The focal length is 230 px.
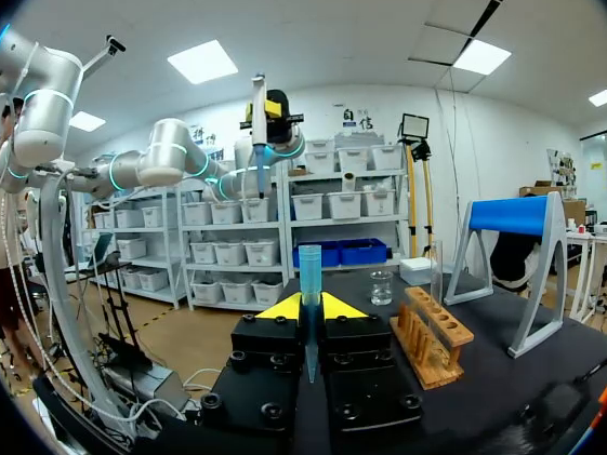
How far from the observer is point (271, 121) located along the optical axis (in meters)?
0.421

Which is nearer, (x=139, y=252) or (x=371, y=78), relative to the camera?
(x=371, y=78)

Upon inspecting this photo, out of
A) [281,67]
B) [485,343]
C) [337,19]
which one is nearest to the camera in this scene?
[485,343]

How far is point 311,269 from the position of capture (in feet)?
0.347

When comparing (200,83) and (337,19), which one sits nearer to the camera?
(337,19)

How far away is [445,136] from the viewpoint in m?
2.322

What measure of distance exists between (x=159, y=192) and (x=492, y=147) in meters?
4.401

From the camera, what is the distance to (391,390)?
5.5cm

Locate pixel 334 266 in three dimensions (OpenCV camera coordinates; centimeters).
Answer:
(27.9, 35.1, 202.2)

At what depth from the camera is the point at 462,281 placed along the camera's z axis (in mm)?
616

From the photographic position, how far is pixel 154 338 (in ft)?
5.091

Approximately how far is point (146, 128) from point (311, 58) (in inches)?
109.85

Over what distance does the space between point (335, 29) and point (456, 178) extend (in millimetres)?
2152

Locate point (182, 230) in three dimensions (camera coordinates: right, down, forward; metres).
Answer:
(-1.313, 0.052, 2.232)

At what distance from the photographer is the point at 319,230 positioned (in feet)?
8.533

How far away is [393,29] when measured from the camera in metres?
1.356

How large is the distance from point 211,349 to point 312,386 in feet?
5.329

